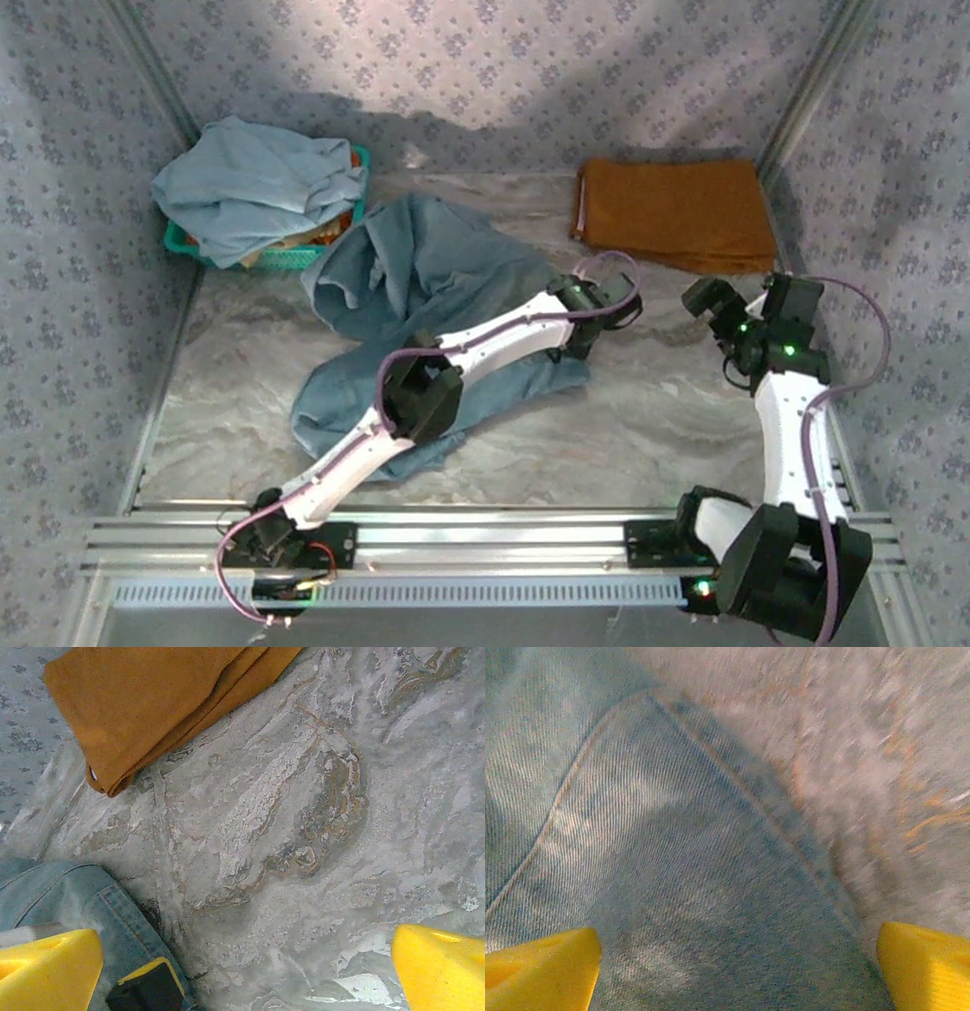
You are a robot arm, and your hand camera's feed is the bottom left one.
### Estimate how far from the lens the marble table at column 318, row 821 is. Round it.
23 cm

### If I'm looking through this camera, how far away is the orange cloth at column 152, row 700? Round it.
31 cm

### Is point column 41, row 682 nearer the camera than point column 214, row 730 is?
no

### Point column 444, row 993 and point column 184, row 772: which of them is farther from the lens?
point column 184, row 772

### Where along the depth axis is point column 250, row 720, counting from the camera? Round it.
28 cm

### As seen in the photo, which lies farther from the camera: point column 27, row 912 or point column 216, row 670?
point column 27, row 912

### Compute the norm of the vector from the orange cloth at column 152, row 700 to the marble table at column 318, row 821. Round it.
22 cm

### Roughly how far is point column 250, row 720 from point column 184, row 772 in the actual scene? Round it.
9 cm

